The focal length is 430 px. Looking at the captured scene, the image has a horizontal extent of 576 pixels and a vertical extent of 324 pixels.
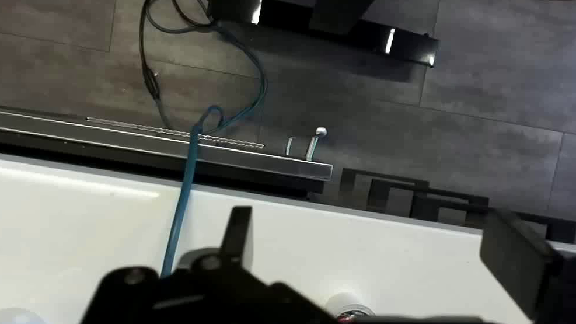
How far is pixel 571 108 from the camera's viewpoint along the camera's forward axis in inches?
56.21

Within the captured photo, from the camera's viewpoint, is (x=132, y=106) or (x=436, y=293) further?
(x=132, y=106)

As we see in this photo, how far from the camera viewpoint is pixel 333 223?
42.3 cm

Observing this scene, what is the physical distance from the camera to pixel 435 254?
16.92 inches

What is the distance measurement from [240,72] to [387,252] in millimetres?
1012

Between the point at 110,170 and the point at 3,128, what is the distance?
0.119m

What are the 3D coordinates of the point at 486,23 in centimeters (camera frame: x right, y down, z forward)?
(62.8, -44.0, 138.2)

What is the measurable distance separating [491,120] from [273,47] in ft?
2.436

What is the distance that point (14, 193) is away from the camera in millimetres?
409

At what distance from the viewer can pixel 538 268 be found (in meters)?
0.125

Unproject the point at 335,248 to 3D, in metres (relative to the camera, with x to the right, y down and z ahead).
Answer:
(0.047, 0.086, 0.425)

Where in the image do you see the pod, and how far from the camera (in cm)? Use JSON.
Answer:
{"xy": [341, 302], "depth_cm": 41.5}

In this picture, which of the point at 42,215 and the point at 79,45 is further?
the point at 79,45

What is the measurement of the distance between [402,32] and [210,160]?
3.379 feet

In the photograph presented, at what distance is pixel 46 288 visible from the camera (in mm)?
415

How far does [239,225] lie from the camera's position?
0.138 m

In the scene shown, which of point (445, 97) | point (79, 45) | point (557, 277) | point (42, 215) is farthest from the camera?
point (445, 97)

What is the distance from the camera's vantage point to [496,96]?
1.404 m
